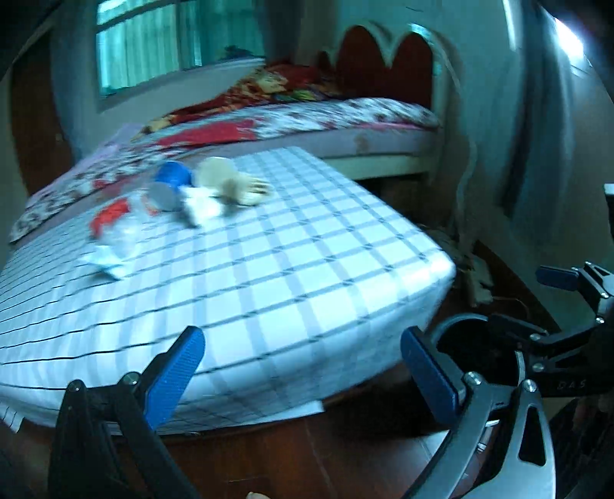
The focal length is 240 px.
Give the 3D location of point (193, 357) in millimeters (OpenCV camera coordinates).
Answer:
(-50, 45, 96)

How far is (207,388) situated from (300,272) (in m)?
0.139

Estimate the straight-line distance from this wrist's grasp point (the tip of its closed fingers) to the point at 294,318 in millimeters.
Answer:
60

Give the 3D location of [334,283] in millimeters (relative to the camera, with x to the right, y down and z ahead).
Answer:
(31, 20, 212)

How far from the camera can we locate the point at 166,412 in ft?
0.214

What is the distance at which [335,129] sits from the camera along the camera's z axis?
2.159 feet

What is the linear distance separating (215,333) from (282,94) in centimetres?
147.1

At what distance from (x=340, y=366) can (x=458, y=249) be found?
85.4cm

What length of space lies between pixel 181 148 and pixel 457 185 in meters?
1.077

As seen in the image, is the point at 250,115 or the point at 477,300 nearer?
the point at 477,300

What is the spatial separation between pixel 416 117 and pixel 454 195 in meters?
0.396

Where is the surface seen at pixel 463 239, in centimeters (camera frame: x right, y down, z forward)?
(67.2, -9.1, 79.3)

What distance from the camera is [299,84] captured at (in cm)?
112.7

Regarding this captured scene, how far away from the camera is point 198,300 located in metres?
0.210

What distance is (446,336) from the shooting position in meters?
0.415

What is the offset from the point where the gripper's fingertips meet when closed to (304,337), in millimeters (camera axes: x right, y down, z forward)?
(4, 27, 54)

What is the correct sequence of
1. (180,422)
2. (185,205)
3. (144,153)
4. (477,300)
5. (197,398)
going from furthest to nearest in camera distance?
(477,300) > (144,153) > (185,205) > (180,422) > (197,398)

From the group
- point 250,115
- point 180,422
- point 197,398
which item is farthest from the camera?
point 250,115

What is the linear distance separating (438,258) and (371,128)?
66.9 cm

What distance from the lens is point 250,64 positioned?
144.8 centimetres

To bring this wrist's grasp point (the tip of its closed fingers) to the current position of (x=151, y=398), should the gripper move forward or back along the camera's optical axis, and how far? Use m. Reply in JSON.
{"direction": "back", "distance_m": 0.073}

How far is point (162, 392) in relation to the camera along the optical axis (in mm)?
66

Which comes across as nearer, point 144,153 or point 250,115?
point 144,153

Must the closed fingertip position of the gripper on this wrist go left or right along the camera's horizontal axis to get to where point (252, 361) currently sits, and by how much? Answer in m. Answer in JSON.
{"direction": "left", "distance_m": 0.038}

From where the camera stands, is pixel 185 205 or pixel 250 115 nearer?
pixel 185 205

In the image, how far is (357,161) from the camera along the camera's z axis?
76.6cm

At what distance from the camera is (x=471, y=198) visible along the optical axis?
2.579 ft
